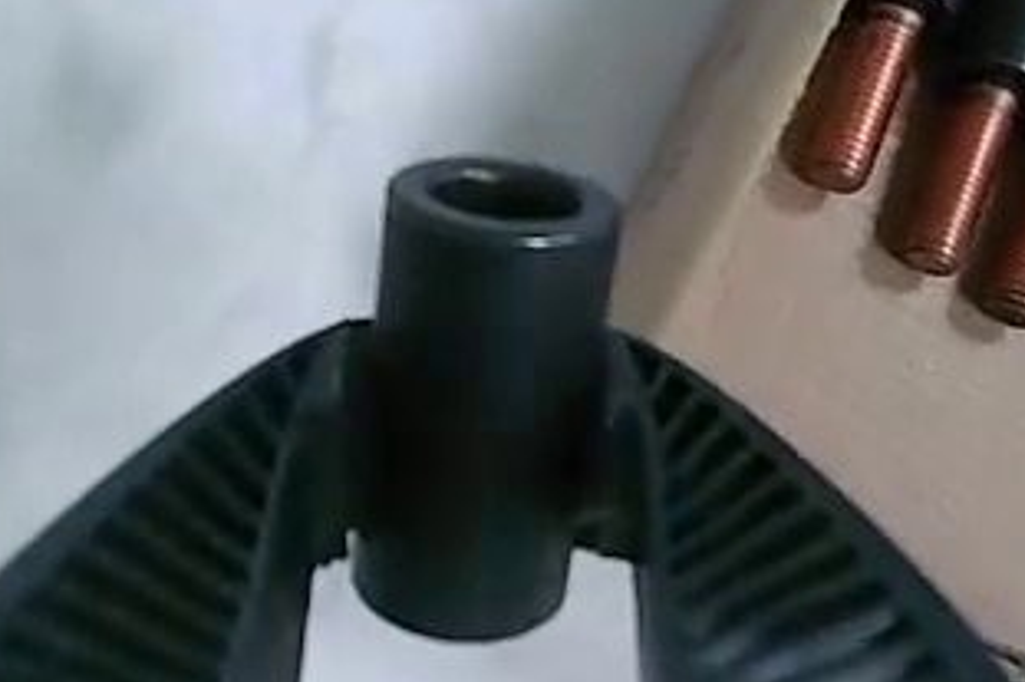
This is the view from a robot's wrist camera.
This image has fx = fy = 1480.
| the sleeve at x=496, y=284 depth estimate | 119 mm |
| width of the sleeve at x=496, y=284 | 22 mm |
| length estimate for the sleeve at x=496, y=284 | 42 mm |
